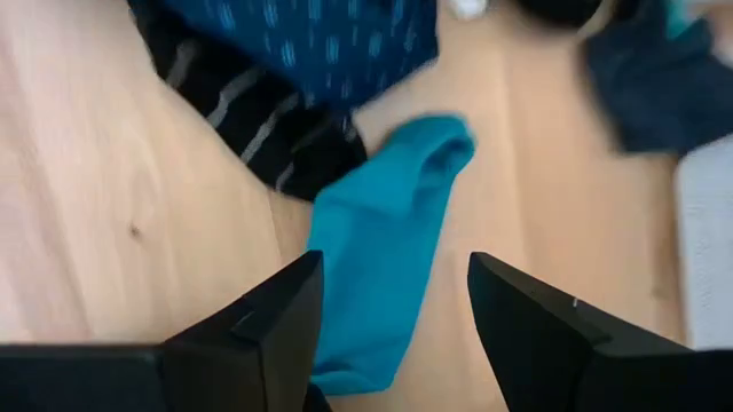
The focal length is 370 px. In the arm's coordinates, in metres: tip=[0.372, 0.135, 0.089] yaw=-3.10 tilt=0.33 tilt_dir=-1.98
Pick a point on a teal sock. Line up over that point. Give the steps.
Teal sock: at (384, 269)
Spot straight below the gripper: (366, 234)
Gap right in the image: about 0.010 m
Gap up in the image: about -0.018 m
Image right, in the arm's axes = (cos(yaw), sin(yaw)) = (cos(-3.10), sin(-3.10)) = (-0.999, -0.042)
Image up, in the arm's axes = (-sin(yaw), cos(yaw)) = (0.042, -0.999)
Move = gap right * image right + gap up * image up = 0.010 * (-0.999, -0.042) + (-0.018) * (0.042, -0.999) = (-0.011, 0.018) m
Target = tip + move = (0.372, 0.135) + (-0.011, 0.018) = (0.361, 0.153) m
Distance to move = sqrt((-0.011)^2 + 0.018^2) = 0.021 m
Lined up before the move (within 0.02 m)? 0.021 >= 0.02, so no
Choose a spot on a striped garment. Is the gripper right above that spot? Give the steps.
Striped garment: at (258, 120)
Spot straight below the gripper: (366, 234)
Gap right in the image: about -0.052 m
Gap up in the image: about 0.055 m
Image right, in the arm's axes = (cos(yaw), sin(yaw)) = (cos(-3.10), sin(-3.10)) = (-0.999, -0.042)
Image up, in the arm's axes = (-sin(yaw), cos(yaw)) = (0.042, -0.999)
Move = gap right * image right + gap up * image up = -0.052 * (-0.999, -0.042) + 0.055 * (0.042, -0.999) = (0.054, -0.053) m
Target = tip + move = (0.372, 0.135) + (0.054, -0.053) = (0.426, 0.082) m
Distance to move = sqrt(0.054^2 + (-0.053)^2) = 0.076 m
Lined up (within 0.02 m)? 0.076 >= 0.02, so no
